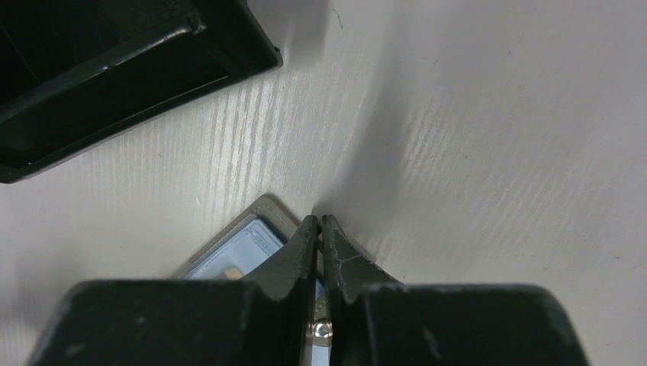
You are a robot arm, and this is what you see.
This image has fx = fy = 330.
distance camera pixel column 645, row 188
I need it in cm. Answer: 13.1cm, roughly.
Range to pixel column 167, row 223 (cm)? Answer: Estimated at 16.1cm.
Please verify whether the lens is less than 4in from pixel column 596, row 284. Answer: no
